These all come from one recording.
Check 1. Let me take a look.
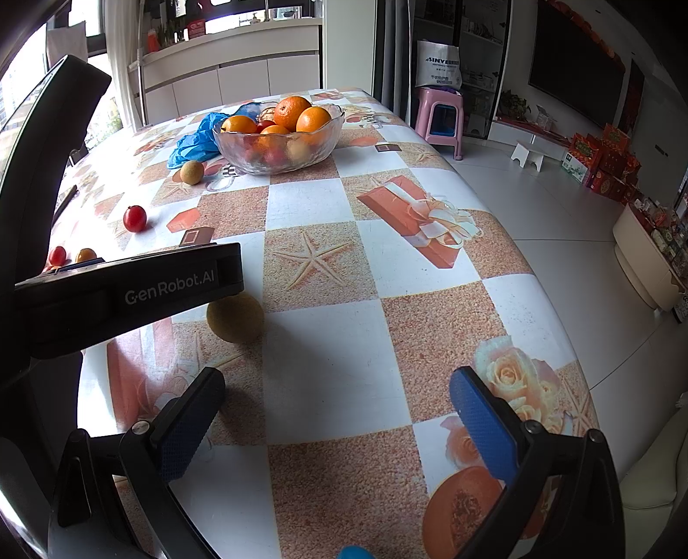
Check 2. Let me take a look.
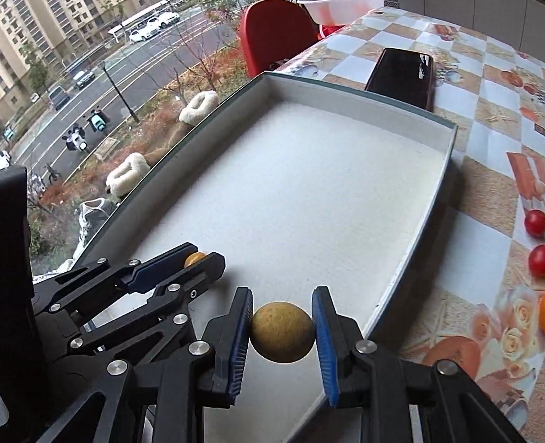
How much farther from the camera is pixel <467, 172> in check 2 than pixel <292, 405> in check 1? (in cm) 9.0 cm
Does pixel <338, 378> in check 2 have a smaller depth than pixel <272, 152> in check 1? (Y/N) Y
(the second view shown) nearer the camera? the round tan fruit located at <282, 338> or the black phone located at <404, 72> the round tan fruit
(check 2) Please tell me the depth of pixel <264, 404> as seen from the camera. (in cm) 13.8 cm
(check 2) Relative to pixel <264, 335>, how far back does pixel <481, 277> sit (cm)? 4.8 cm
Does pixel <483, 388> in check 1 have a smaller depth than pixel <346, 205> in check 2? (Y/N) Y
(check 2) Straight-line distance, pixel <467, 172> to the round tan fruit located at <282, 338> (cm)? 21.2 cm
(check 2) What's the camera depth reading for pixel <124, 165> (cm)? 77.1 cm
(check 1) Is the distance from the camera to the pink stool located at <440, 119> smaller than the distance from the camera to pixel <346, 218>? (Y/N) N
